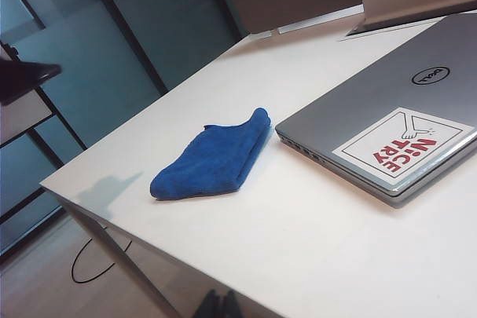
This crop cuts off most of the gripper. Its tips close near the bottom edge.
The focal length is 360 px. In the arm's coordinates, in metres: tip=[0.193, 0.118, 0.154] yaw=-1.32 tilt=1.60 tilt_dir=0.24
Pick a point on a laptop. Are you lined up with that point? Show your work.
Laptop: pixel (416, 111)
Spot straight below the gripper: below the picture
Offset right in the picture ≈ 0.133 m
Offset up in the picture ≈ 0.283 m
Picture right, in the arm's axes = (cos(yaw), sin(yaw)) = (cos(-1.32), sin(-1.32)) = (0.248, -0.969)
Picture up, in the arm's axes = (-sin(yaw), cos(yaw)) = (0.969, 0.248)
Move = offset right × picture right + offset up × picture up = 0.133 × (0.248, -0.969) + 0.283 × (0.969, 0.248) = (0.307, -0.059) m
Goal = tip + move = (0.193, 0.118) + (0.307, -0.059) = (0.500, 0.059) m
Length of the move = √(0.307² + (-0.059)²) = 0.313 m
Lined up (within 0.02 m)? 0.313 ≥ 0.02, so no
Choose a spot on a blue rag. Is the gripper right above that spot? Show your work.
Blue rag: pixel (214, 166)
Spot straight below the gripper: below the picture
Offset right in the picture ≈ -0.106 m
Offset up in the picture ≈ 0.336 m
Picture right, in the arm's axes = (cos(yaw), sin(yaw)) = (cos(-1.32), sin(-1.32)) = (0.248, -0.969)
Picture up, in the arm's axes = (-sin(yaw), cos(yaw)) = (0.969, 0.248)
Move = offset right × picture right + offset up × picture up = -0.106 × (0.248, -0.969) + 0.336 × (0.969, 0.248) = (0.299, 0.186) m
Goal = tip + move = (0.193, 0.118) + (0.299, 0.186) = (0.492, 0.304) m
Length of the move = √(0.299² + 0.186²) = 0.352 m
Lined up (within 0.02 m)? 0.352 ≥ 0.02, so no
